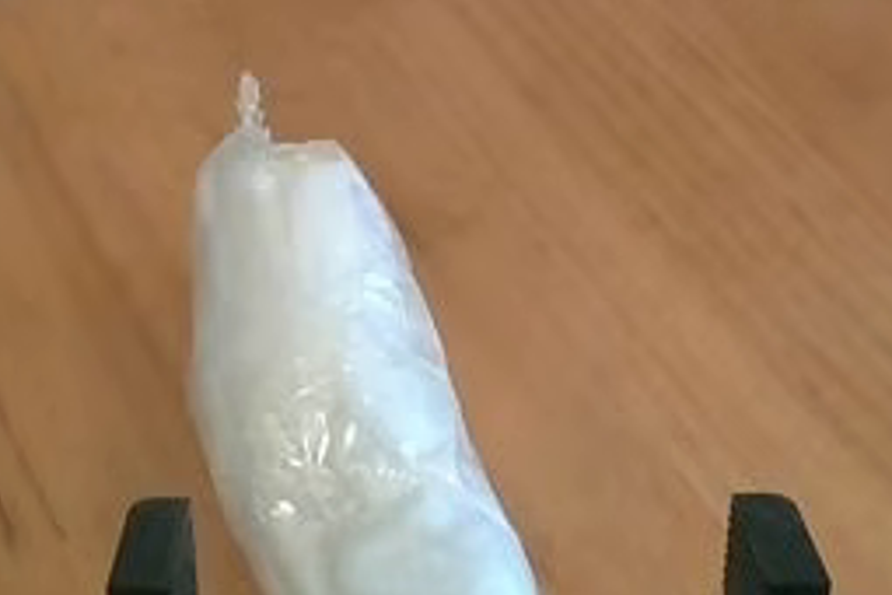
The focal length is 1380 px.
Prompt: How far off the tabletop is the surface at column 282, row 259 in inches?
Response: Approx. 1.8 inches.

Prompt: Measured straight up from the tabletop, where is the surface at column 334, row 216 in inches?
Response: Approx. 1.8 inches.

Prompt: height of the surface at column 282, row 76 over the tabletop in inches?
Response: Approx. 0.0 inches.

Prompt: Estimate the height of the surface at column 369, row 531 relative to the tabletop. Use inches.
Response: Approx. 1.6 inches.

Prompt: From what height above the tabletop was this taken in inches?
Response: Approx. 9.6 inches.

